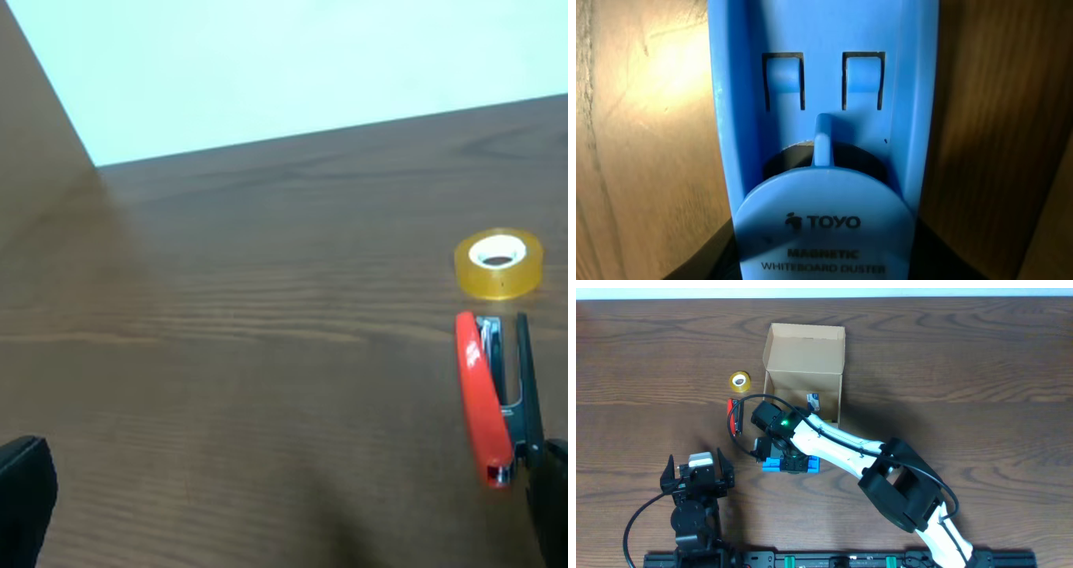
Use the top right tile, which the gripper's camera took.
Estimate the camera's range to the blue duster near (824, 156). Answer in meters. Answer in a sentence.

The blue duster near (824, 156) lies at roughly 0.063 meters from the camera.

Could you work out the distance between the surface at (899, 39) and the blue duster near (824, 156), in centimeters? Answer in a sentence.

From the surface at (899, 39) to the blue duster near (824, 156) it is 3.6 centimeters.

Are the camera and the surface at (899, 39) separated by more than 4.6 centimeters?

yes

